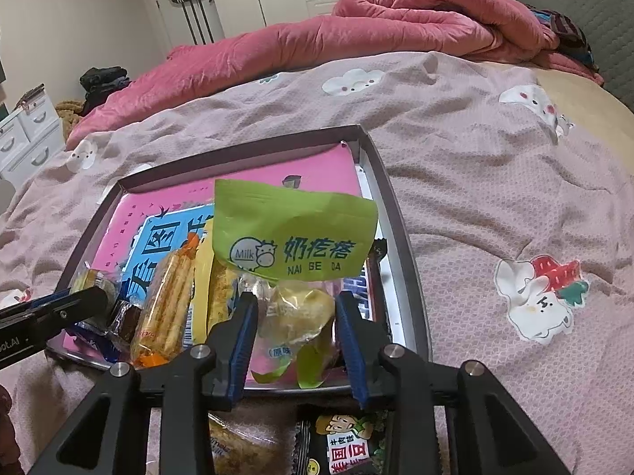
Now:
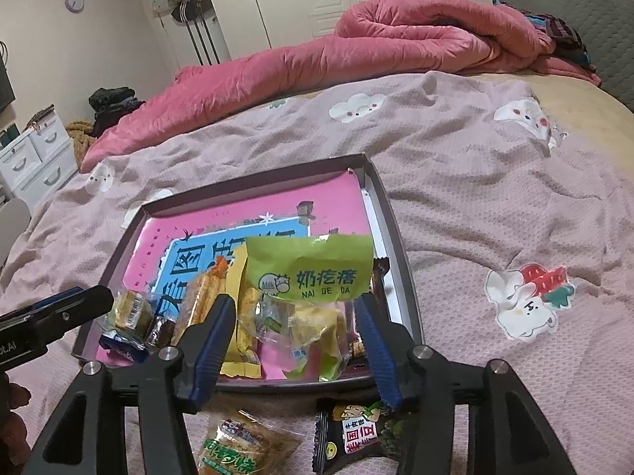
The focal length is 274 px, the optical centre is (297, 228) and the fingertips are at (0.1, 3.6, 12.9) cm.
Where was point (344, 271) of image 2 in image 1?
[341, 242]
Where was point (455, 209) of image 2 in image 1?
[461, 189]
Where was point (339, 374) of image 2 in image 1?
[325, 377]
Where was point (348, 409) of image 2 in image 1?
[334, 421]
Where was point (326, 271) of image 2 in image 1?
[321, 240]
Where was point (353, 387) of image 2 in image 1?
[342, 394]
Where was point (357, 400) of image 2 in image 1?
[344, 408]
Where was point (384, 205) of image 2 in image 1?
[381, 180]
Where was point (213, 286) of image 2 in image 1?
[182, 268]
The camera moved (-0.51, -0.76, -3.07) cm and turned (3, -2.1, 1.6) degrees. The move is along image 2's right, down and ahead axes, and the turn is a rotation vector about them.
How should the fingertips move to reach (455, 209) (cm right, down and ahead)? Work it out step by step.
Same point in image 1: (461, 189)
Lens distortion: noticeable, but triangulation still works here
With the camera's turn undone = (461, 189) rotated by (-3, 2.1, -1.6) degrees = (473, 198)
Parallax in x = 473 - 455 = 18 px
Pixels from centre = 473 - 297 = 176 px
Depth = (focal length * move right - pixels from centre * move ahead) / parallax = (274 * (-0.51) - 176 * (-3.07)) / 18 = (-139.74 - (-540.32)) / 18 = 400.58 / 18 = 22.3 cm
Right of the camera: about 14.6 cm
Down from the camera: about -1.8 cm
Offset = (right, down, depth) - fingertips = (14.6, -1.8, 22.3) - (0.1, 3.6, 12.9) = (14.5, -5.4, 9.4) cm
Between the fingers? no
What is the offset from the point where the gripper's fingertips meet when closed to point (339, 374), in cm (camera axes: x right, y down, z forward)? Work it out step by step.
Same point in image 1: (325, 377)
Lens distortion: noticeable, but triangulation still works here
With the camera's turn undone = (325, 377) rotated by (-3, 2.1, -1.6) degrees = (341, 396)
Parallax in y = 396 - 374 = 22 px
Pixels from centre = 396 - 228 = 168 px
Depth = (focal length * move down - pixels from centre * move ahead) / parallax = (274 * (-0.76) - 168 * (-3.07)) / 22 = (-208.24 - (-515.76)) / 22 = 307.52 / 22 = 14.0 cm
Right of the camera: about 2.4 cm
Down from the camera: about 8.3 cm
Offset = (right, down, depth) - fingertips = (2.4, 8.3, 14.0) - (0.1, 3.6, 12.9) = (2.3, 4.7, 1.1) cm
Between the fingers? no
